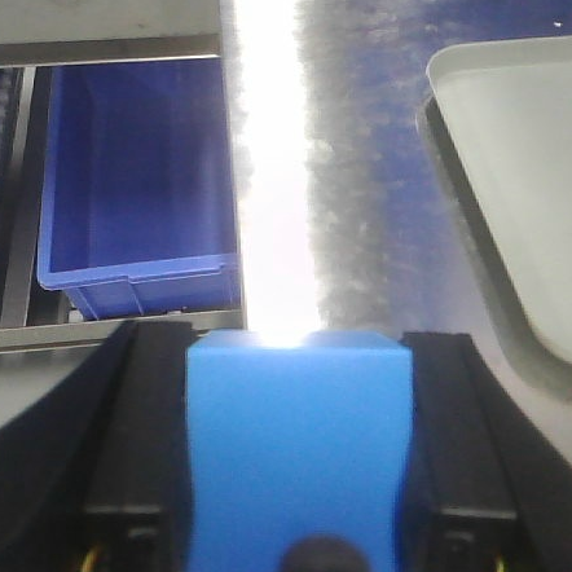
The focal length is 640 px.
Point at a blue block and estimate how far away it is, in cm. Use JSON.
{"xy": [300, 431], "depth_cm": 9.5}
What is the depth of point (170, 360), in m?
0.107
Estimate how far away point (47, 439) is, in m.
0.082
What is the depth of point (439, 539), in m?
0.077
